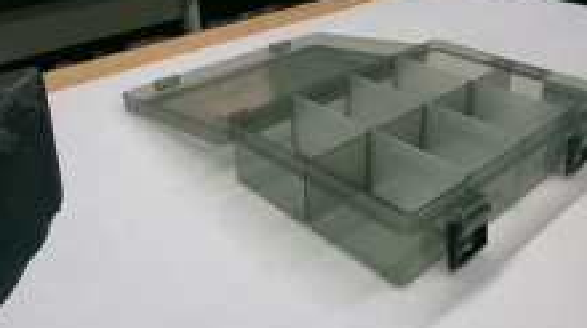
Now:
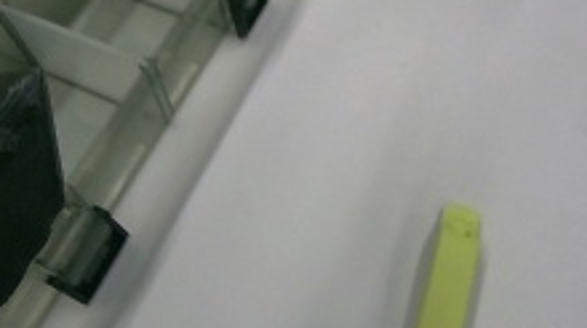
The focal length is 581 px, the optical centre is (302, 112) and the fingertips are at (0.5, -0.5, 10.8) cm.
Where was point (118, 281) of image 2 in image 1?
[473, 270]
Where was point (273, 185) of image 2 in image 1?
out of view
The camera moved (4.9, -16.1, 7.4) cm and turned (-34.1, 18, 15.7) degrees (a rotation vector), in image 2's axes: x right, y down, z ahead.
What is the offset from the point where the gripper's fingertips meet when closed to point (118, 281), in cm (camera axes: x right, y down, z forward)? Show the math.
Same point in image 1: (473, 270)
Lens distortion: small
Without the rotation = (473, 270) rotated by (34.1, -18, -15.7) degrees = (272, -112)
Shift in y = -112 − 281 = -393 px
Pixels from centre = -112 − 112 = -224 px
Depth = (focal length × move down − pixels from centre × move ahead) ÷ shift = (581 × (-16.1) − (-224) × 7.4) ÷ (-393) = (-9354.1 − (-1657.6)) ÷ (-393) = -7696.5 ÷ (-393) = 19.6 cm
Right of the camera = (x − centre x) × depth ÷ focal length = (118 − 302) × 19.6 ÷ 581 = -6.2 cm
Down from the camera = (y − centre y) × depth ÷ focal length = (281 − 112) × 19.6 ÷ 581 = 5.7 cm
From the fingertips = (right, down, depth) − fingertips = (-6.2, 5.7, 19.6) − (0.5, -0.5, 10.8) = (-6.7, 6.2, 8.8) cm
Would the fingertips close on that exact spot? no
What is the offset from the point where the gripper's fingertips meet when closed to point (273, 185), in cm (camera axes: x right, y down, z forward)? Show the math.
Same point in image 1: out of view, so can't triangulate
Depth ≈ 21.5 cm
Right of the camera = (x − centre x) × depth ÷ focal length = (273 − 302) × 21.5 ÷ 581 = -1.1 cm
Down from the camera = (y − centre y) × depth ÷ focal length = (185 − 112) × 21.5 ÷ 581 = 2.7 cm
From the fingertips = (right, down, depth) − fingertips = (-1.1, 2.7, 21.5) − (0.5, -0.5, 10.8) = (-1.6, 3.2, 10.7) cm
Would the fingertips close on that exact spot? no
